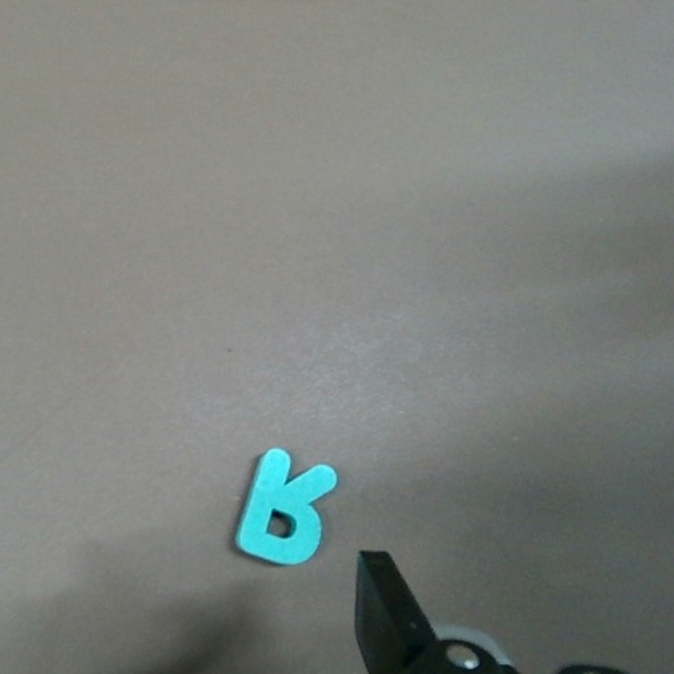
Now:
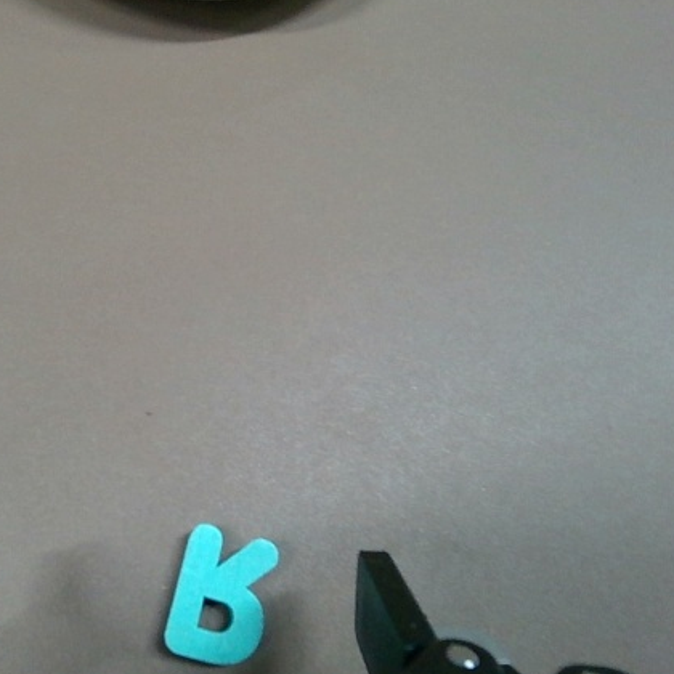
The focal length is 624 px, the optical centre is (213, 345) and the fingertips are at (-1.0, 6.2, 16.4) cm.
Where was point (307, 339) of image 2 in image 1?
[372, 293]
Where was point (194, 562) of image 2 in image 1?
[265, 479]
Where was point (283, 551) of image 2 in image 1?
[340, 476]
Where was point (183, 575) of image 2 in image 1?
[255, 489]
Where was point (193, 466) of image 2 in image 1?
[266, 398]
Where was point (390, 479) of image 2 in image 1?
[435, 423]
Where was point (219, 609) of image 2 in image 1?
[284, 519]
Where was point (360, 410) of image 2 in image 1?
[414, 360]
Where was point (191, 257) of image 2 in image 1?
[270, 208]
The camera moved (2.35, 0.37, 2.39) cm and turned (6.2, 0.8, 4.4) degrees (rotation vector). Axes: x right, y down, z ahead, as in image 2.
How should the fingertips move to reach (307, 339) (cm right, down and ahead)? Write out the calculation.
In image 1: (372, 293)
Lens distortion: small
Corrected for the turn = (372, 293) rotated by (-6.2, -0.8, -4.4) degrees = (360, 349)
Disparity in x = 360 - 307 = 53 px
Pixels from centre = 360 - 213 = 147 px
Depth = (focal length * move right - pixels from centre * move ahead) / disparity = (624 * 2.35 - 147 * 2.39) / 53 = (1466.4 - 351.33) / 53 = 1115.07 / 53 = 21.0 cm
Right of the camera = (x - centre x) * depth / focal length = (307 - 213) * 21.0 / 624 = 3.2 cm
Down from the camera = (y - centre y) * depth / focal length = (339 - 345) * 21.0 / 624 = -0.2 cm
From the fingertips = (right, down, depth) - fingertips = (3.2, -0.2, 21.0) - (-1.0, 6.2, 16.4) = (4.2, -6.4, 4.6) cm
Between the fingers? no
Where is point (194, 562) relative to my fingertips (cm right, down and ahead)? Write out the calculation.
In image 1: (265, 479)
Lens distortion: small
Corrected for the turn = (265, 479) rotated by (-6.2, -0.8, -4.4) degrees = (271, 547)
Disparity in x = 271 - 194 = 77 px
Pixels from centre = 271 - 213 = 58 px
Depth = (focal length * move right - pixels from centre * move ahead) / disparity = (624 * 2.35 - 58 * 2.39) / 77 = (1466.4 - 138.62) / 77 = 1327.78 / 77 = 17.2 cm
Right of the camera = (x - centre x) * depth / focal length = (194 - 213) * 17.2 / 624 = -0.5 cm
Down from the camera = (y - centre y) * depth / focal length = (562 - 345) * 17.2 / 624 = 6.0 cm
From the fingertips = (right, down, depth) - fingertips = (-0.5, 6.0, 17.2) - (-1.0, 6.2, 16.4) = (0.5, -0.2, 0.8) cm
Between the fingers? maybe
